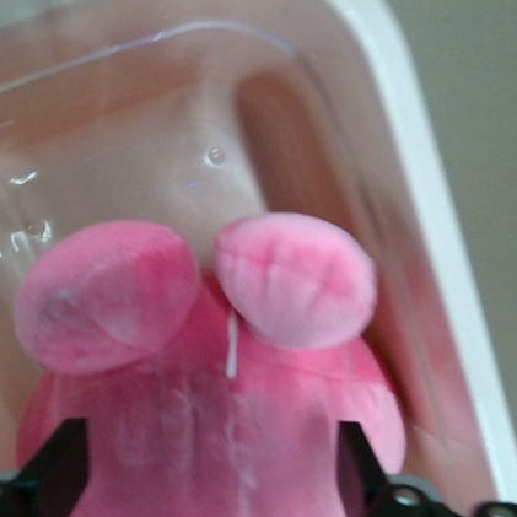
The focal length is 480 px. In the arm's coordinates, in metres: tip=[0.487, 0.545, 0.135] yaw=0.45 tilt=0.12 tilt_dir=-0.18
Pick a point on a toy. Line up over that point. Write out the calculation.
Toy: pixel (214, 382)
Where the gripper would land: (217, 433)
Error right in the image: about 0.000 m
Error up in the image: about 0.014 m
Image right, in the arm's axes = (cos(yaw), sin(yaw)) = (cos(0.45), sin(0.45)) = (0.900, 0.435)
Image up, in the arm's axes = (-sin(yaw), cos(yaw)) = (-0.435, 0.900)
Move = error right * image right + error up * image up = 0.000 * (0.900, 0.435) + 0.014 * (-0.435, 0.900) = (-0.006, 0.013) m
New position = tip + move = (0.487, 0.545) + (-0.006, 0.013) = (0.481, 0.558) m
Length of the move = sqrt((-0.006)^2 + 0.013^2) = 0.014 m
Lined up already (within 0.02 m)? 0.014 < 0.02, so yes
